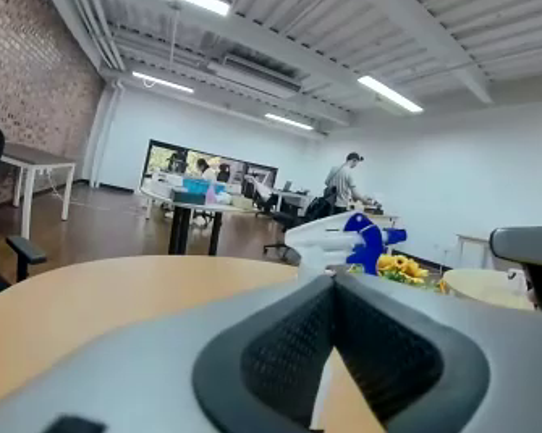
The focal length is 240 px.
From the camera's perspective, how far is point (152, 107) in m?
4.892

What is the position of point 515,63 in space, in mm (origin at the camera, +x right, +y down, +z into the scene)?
(3275, -1947, 1793)

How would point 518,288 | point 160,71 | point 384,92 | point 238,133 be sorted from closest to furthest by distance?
point 518,288, point 384,92, point 160,71, point 238,133

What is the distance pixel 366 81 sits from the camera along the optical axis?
8.878ft

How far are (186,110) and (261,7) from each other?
3.223 m

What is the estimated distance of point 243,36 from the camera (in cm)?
275.6

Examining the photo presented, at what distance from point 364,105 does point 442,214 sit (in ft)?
9.774

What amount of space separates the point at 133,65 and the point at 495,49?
6.407m

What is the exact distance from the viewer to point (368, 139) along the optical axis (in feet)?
16.071

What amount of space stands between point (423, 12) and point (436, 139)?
8.258 feet

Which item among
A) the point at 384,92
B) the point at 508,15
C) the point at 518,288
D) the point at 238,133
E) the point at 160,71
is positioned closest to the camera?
the point at 518,288

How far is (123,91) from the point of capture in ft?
15.137

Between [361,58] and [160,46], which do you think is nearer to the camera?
[361,58]

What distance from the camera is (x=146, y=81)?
4602 millimetres

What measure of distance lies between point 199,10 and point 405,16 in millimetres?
2526

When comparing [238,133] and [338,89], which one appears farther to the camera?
[238,133]

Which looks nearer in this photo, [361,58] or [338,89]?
[361,58]

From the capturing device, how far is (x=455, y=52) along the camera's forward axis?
1.935 metres

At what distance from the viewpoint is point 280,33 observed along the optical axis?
2855 millimetres

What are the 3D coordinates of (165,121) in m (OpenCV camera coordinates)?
(-2.356, -1.919, 5.052)

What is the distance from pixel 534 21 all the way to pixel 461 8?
0.900 meters

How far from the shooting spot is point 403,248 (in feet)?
13.879

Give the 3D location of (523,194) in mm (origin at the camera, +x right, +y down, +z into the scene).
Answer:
(3509, -82, 2323)
